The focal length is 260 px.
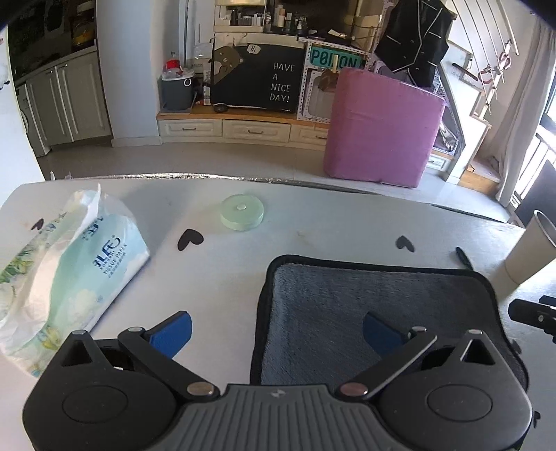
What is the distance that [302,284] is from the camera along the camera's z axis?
0.231 m

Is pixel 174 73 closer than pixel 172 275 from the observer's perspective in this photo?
No

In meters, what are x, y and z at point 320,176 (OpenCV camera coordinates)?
(0.280, -0.495, 1.619)

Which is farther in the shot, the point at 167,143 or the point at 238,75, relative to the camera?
the point at 167,143

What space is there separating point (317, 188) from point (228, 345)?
0.239m

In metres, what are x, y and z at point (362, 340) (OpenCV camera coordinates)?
(0.072, 0.075, 0.203)

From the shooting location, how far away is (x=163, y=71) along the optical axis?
4.603ft

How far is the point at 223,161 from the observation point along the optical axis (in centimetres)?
161.2

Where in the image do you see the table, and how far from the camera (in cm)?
[209,278], 24.1 cm

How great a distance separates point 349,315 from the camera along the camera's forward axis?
218 millimetres

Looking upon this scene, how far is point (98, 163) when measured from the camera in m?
1.537

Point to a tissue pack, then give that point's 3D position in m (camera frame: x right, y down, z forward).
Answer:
(70, 274), at (-0.165, 0.017, 0.158)

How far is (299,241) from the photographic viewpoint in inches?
11.06

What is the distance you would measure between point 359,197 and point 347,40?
70.15 inches

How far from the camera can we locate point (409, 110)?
127.4 centimetres

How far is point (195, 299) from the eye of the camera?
0.740 ft

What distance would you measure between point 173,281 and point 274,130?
1684 millimetres

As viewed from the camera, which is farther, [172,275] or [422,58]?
[422,58]

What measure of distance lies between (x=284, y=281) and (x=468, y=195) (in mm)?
2459

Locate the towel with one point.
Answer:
(375, 312)
